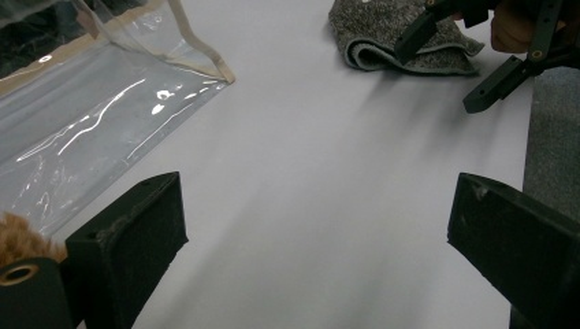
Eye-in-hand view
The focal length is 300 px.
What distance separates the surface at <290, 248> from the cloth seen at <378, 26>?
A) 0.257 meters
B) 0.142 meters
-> A
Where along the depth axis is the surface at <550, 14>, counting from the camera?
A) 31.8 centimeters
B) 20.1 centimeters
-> B
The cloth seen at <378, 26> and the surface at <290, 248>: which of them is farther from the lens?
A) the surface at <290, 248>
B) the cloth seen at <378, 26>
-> B
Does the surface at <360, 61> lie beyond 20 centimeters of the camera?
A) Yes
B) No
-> A
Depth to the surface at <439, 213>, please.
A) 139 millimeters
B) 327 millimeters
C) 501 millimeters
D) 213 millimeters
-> D
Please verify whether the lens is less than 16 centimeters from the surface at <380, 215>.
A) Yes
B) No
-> B
